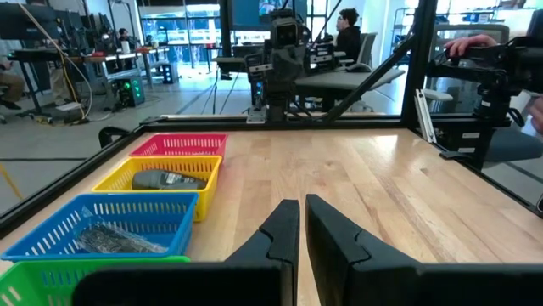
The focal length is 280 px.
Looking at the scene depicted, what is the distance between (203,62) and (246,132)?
3.91 meters

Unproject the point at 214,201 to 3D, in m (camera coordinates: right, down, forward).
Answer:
(-0.092, 0.071, 0.426)

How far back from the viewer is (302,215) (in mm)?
365

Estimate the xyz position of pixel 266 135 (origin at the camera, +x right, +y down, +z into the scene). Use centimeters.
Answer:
(-1.8, -5.2, 70.2)

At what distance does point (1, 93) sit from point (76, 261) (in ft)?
15.35

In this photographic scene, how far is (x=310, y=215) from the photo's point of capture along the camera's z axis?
0.09 metres

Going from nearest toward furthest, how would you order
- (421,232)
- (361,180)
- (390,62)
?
(421,232) → (361,180) → (390,62)

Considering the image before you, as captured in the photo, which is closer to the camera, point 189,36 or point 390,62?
point 390,62

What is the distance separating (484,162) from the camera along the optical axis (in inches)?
31.64

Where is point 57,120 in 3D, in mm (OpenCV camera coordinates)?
(-2724, -449, 3418)

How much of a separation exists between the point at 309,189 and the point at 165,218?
22.2cm

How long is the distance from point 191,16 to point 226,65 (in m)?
3.29

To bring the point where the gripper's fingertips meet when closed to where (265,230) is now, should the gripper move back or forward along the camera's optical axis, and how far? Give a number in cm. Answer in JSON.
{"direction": "back", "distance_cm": 3.5}

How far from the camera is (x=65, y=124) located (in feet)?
11.08

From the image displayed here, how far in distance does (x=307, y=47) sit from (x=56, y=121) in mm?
4049

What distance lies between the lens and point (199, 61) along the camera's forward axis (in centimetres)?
424.9

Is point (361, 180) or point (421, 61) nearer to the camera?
point (361, 180)

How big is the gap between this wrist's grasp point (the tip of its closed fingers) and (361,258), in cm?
5.1

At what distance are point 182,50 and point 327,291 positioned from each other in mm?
4649

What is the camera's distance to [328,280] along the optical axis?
75 millimetres

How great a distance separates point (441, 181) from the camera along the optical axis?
18.46 inches

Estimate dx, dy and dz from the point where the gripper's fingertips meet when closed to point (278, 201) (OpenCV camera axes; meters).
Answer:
(-0.003, 0.050, 0.314)

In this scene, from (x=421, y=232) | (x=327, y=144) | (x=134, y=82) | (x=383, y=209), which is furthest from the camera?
(x=134, y=82)

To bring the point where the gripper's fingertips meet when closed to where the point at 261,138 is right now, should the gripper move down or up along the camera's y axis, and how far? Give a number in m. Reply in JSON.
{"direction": "up", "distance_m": 0.061}

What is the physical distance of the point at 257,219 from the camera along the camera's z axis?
15.02 inches

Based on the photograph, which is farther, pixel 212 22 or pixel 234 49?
pixel 212 22

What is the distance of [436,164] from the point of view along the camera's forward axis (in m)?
0.53
